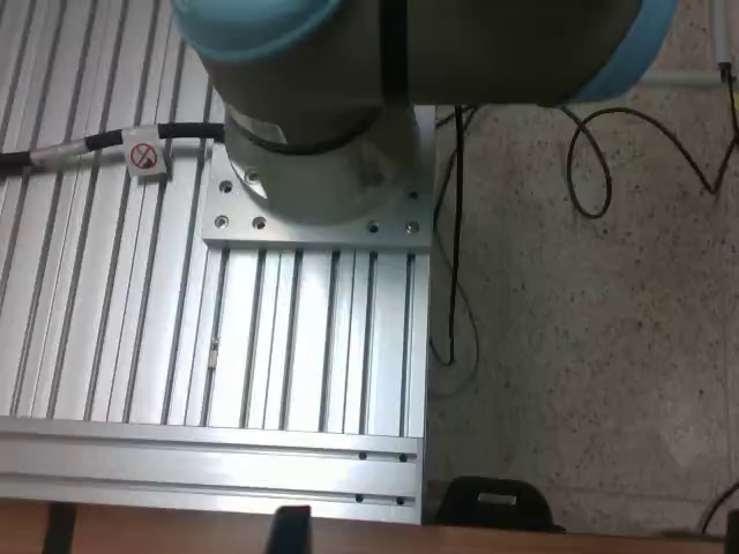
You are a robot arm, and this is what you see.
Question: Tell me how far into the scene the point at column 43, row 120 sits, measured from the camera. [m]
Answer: around 0.62 metres

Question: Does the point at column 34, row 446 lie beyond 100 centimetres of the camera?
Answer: no

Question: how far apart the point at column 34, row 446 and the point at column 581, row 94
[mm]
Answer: around 457 millimetres

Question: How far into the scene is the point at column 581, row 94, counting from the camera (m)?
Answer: around 0.36 metres

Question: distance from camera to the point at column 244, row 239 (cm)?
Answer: around 54 centimetres

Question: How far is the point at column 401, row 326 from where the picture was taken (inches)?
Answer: around 21 inches

